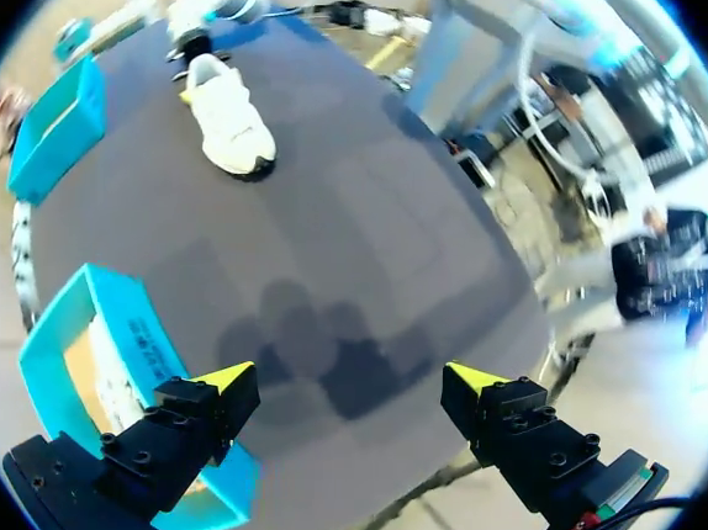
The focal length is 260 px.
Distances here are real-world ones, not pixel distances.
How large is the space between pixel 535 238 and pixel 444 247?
1.594m

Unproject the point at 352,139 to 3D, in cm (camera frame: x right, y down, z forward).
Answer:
(-0.3, -23.8, 45.6)

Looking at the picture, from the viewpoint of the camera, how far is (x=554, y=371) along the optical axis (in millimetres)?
1376

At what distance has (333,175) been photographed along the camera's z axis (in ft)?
1.420

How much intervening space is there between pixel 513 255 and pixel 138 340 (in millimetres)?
682

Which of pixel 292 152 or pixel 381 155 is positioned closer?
pixel 292 152

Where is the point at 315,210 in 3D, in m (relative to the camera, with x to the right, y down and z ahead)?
(-0.063, -0.089, 0.414)

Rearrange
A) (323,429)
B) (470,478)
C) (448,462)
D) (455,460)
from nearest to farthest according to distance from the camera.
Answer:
(323,429)
(448,462)
(470,478)
(455,460)

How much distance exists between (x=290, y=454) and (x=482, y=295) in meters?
0.445

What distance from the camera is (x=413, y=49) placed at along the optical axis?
1738 millimetres

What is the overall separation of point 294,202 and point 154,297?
281mm

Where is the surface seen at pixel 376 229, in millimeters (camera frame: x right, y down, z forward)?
(38, -58, 430)

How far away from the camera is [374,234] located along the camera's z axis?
42.8cm

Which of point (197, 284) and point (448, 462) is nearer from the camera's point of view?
point (197, 284)

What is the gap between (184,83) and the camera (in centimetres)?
40.4

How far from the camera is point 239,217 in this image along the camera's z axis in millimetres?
384

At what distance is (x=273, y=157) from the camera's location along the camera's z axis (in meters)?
0.375

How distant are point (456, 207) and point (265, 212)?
0.355m

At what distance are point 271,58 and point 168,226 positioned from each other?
0.468 m

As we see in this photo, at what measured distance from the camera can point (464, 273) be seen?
0.454 m

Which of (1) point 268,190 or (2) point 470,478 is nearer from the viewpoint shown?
(1) point 268,190

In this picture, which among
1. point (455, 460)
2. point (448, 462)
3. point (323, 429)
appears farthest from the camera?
point (455, 460)

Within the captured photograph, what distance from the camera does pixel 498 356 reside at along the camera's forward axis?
1.449ft
